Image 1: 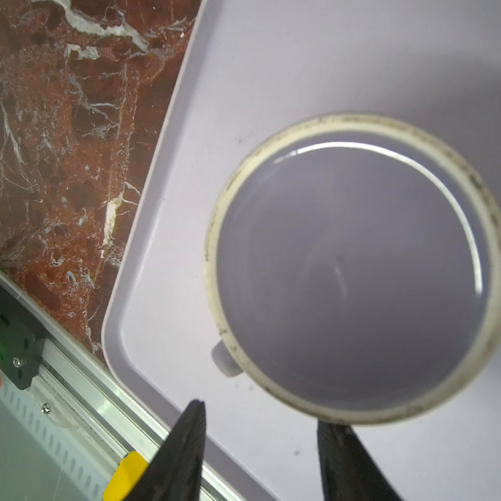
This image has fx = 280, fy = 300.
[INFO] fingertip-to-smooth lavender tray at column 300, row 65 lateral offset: right by 1 inch
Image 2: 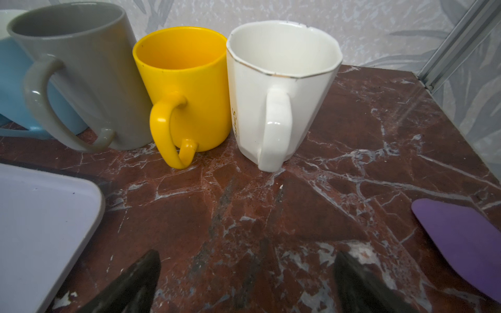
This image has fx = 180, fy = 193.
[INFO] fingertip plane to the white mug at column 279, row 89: 2 inches
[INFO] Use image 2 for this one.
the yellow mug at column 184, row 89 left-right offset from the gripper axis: left by 2 inches
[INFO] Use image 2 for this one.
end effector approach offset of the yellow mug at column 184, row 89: 3 inches
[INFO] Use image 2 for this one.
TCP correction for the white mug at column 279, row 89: right by 1 inch, up by 3 inches
